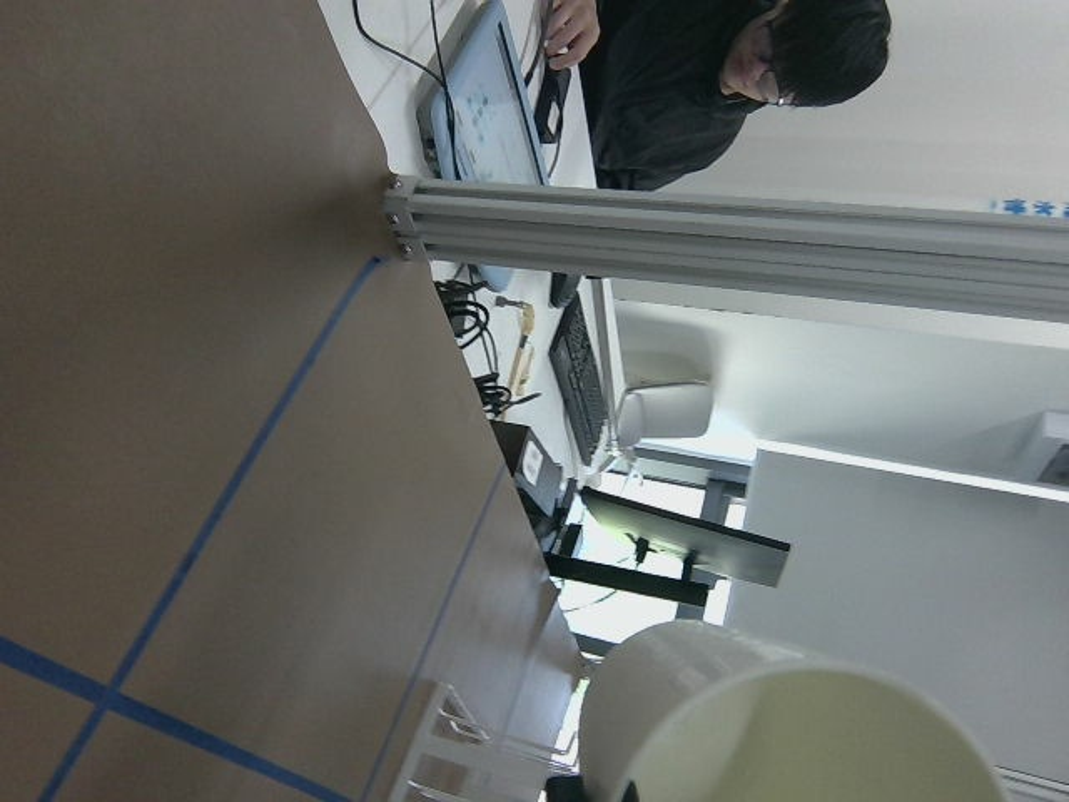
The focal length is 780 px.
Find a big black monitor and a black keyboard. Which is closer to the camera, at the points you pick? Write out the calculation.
Big black monitor: at (729, 552), depth ~ 121.4 cm
Black keyboard: at (570, 350), depth ~ 140.3 cm
Depths: 121.4 < 140.3
Closer: big black monitor
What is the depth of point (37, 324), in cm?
35.0
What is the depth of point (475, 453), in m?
0.851
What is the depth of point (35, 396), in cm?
35.4
